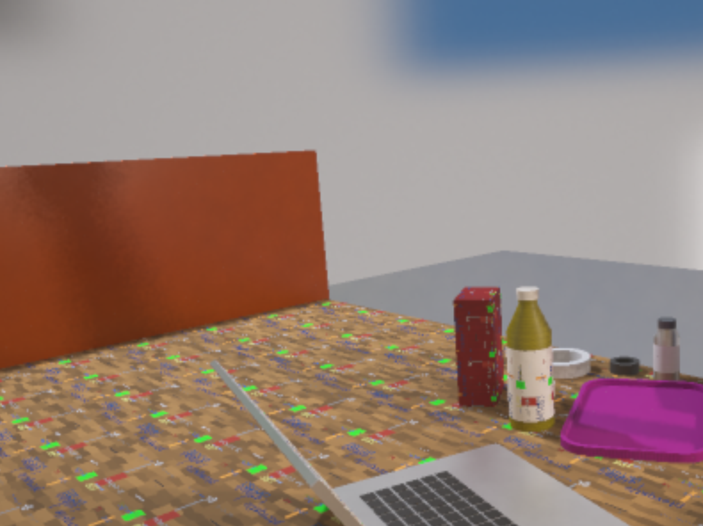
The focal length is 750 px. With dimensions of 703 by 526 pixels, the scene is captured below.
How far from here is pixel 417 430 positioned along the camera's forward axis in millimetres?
1047

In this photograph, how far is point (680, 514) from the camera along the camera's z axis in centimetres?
73.5

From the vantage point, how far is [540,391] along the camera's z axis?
0.986 meters

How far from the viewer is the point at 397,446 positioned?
3.276 ft

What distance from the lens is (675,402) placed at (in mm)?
1036

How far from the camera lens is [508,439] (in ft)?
3.214

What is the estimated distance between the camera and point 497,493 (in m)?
0.809

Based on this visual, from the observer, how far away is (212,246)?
1835 mm

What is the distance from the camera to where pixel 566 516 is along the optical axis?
29.13 inches
